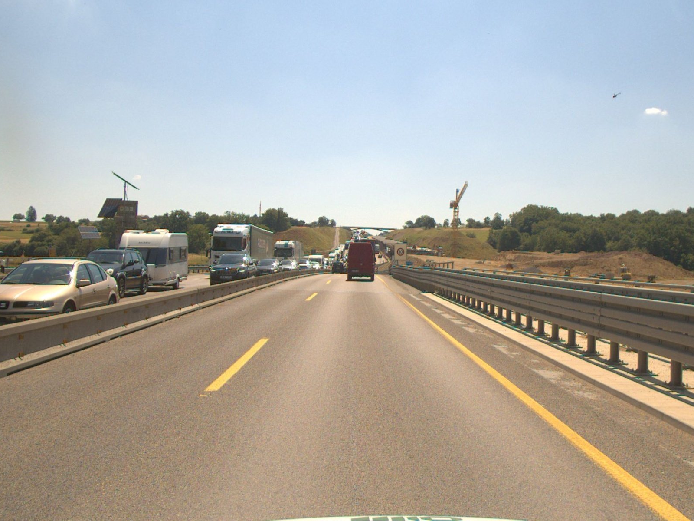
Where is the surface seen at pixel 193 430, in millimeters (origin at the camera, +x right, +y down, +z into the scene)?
(-1359, 1435, 6274)

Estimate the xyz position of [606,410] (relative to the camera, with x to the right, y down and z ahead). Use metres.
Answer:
(2.70, 1.49, 7.22)

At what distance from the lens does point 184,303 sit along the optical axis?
62.1ft

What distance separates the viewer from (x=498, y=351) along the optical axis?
12.0 metres

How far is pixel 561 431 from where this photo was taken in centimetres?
629

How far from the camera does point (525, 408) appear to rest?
7.26 m

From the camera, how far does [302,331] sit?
1486cm

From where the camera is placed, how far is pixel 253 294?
2934 cm

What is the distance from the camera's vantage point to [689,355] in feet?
25.0

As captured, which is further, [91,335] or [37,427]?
[91,335]

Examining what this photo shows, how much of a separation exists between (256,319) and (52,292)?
534cm

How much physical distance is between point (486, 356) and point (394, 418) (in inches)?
193

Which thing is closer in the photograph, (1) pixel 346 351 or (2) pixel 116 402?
(2) pixel 116 402

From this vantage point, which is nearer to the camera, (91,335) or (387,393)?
(387,393)

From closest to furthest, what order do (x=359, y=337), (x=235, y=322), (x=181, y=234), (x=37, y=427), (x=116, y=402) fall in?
(x=37, y=427)
(x=116, y=402)
(x=359, y=337)
(x=235, y=322)
(x=181, y=234)

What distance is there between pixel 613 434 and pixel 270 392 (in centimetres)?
376

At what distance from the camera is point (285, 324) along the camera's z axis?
1643cm

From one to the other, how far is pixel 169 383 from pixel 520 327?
358 inches

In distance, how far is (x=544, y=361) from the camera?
1093 cm

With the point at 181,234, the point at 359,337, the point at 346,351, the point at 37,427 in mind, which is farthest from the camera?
the point at 181,234

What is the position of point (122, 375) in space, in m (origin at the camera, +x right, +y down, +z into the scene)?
(-2.91, 1.42, 9.21)

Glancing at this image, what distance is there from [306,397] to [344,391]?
1.76 feet

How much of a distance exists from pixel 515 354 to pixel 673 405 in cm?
446
